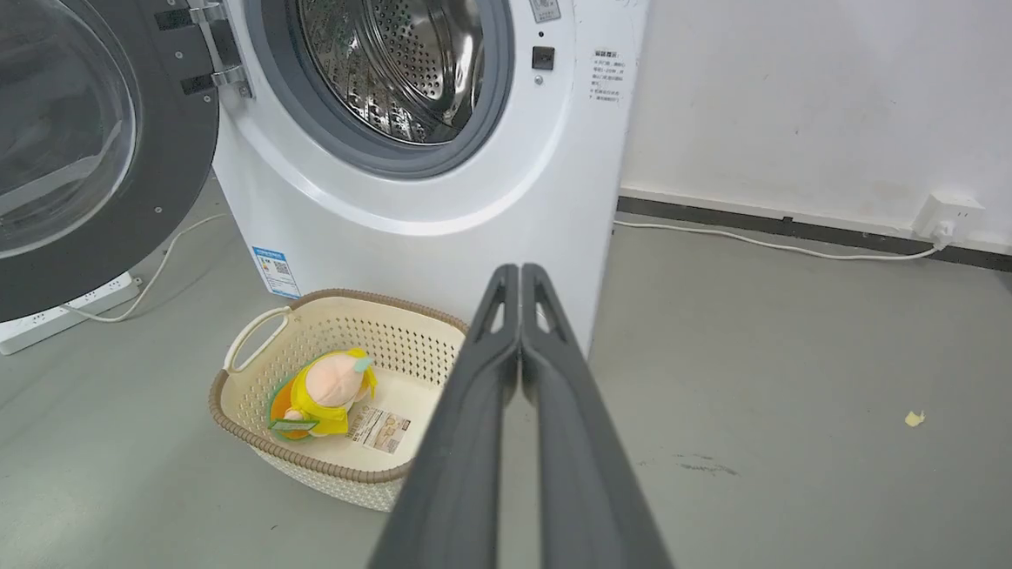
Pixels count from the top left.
How wide does the yellow toy measure?
a. 9.6 centimetres b. 2.5 centimetres c. 4.9 centimetres
a.
the depth at the metal hinge at (208,15)?
a. 192.4 centimetres b. 122.9 centimetres c. 78.5 centimetres d. 50.1 centimetres
d.
How long is the yellow toy, measured along its longest visible side?
a. 14.2 centimetres b. 10.1 centimetres
a.
i need the depth for the yellow toy
a. 25.3 centimetres b. 52.8 centimetres c. 5.8 centimetres d. 12.1 centimetres
b.
